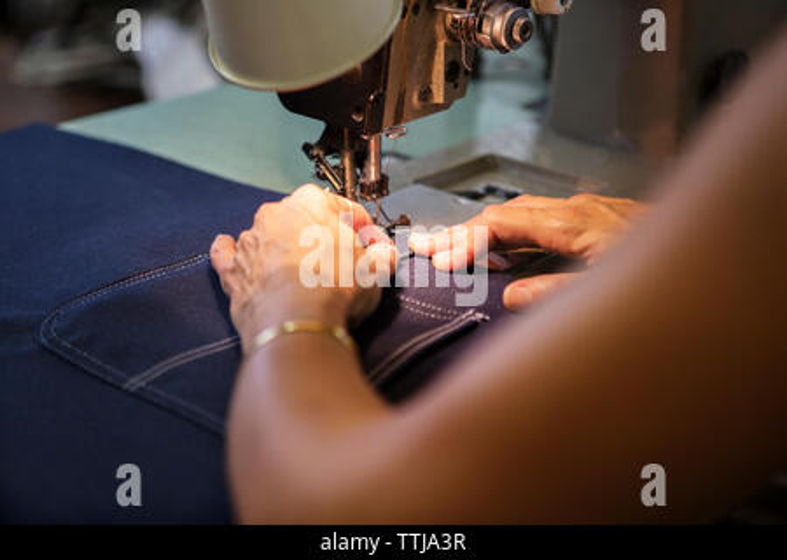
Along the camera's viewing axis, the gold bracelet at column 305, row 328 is 28.1 inches out.
